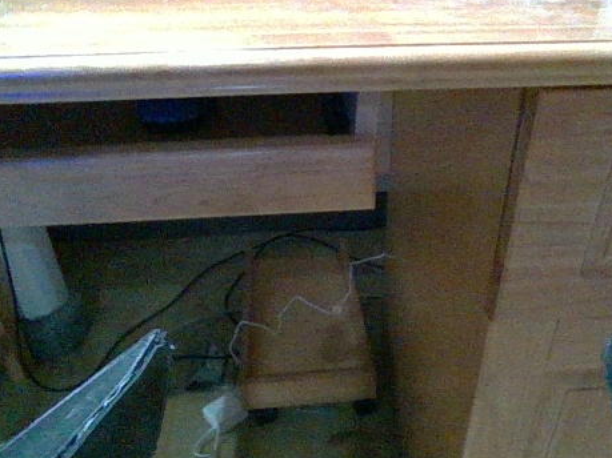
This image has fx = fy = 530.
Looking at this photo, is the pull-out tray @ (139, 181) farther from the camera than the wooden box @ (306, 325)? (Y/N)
N.

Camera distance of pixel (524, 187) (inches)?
Around 14.0 in.

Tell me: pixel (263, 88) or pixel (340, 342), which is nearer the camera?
Pixel (263, 88).

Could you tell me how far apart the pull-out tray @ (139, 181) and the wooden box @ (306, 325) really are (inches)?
Around 31.5 in.

